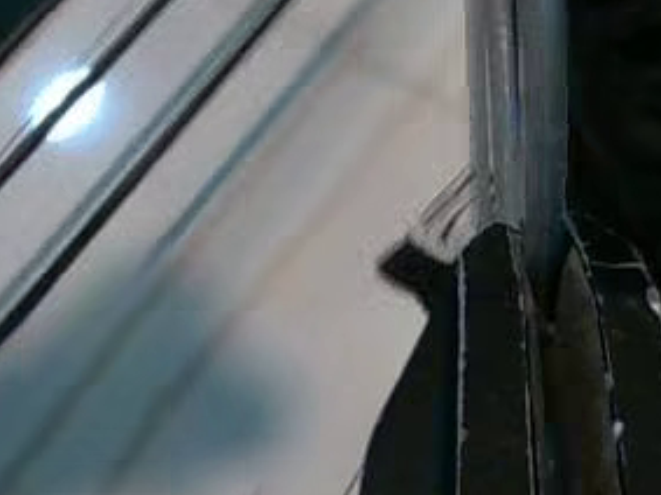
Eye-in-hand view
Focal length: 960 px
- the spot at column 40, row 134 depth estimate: 105.0 cm.
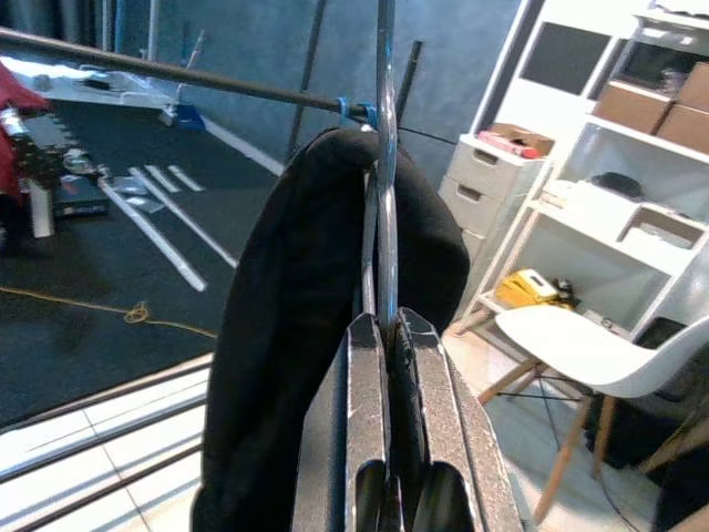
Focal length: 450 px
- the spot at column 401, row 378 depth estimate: 8.2 cm.
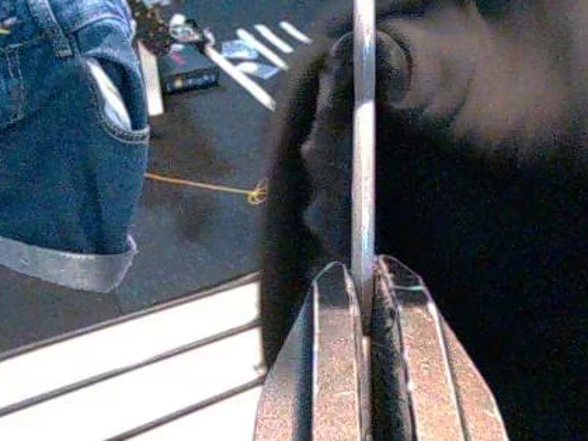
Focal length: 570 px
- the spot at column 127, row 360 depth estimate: 106.9 cm.
